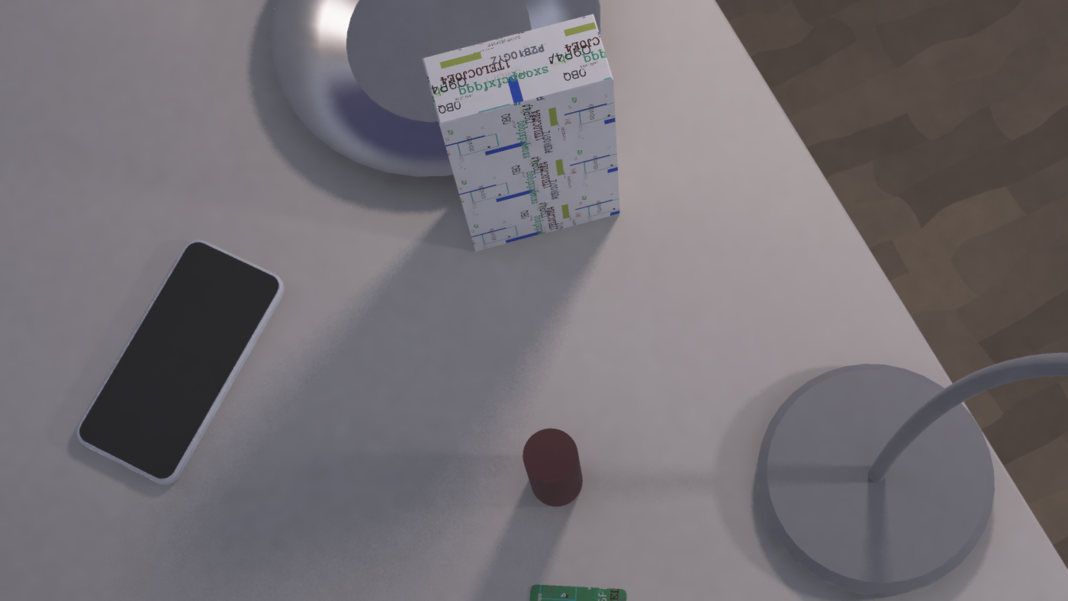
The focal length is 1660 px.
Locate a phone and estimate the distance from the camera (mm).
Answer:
(181, 361), 982 mm

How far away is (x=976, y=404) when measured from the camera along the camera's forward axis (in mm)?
1721

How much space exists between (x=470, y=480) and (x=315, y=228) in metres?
0.185

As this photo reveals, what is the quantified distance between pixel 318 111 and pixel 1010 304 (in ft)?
3.211

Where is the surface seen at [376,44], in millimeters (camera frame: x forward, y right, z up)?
(1046, -99, 161)

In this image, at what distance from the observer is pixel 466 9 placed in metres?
1.050

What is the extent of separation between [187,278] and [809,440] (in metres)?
0.380

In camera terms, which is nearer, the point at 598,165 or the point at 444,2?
the point at 598,165

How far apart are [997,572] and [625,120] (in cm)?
34.5

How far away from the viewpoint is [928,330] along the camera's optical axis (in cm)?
175.0

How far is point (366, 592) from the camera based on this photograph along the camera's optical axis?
36.93 inches

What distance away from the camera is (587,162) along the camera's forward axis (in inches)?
36.19

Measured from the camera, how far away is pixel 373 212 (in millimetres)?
1014

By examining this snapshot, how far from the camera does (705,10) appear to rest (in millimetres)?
1043

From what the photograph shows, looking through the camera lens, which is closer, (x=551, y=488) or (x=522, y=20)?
(x=551, y=488)

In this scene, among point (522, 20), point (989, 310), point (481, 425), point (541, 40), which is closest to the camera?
point (541, 40)

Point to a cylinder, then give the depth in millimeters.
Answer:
(553,467), 891 millimeters

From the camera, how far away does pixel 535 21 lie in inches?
41.04

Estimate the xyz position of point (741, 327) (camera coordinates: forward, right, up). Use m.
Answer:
(0.974, 0.122, -0.016)
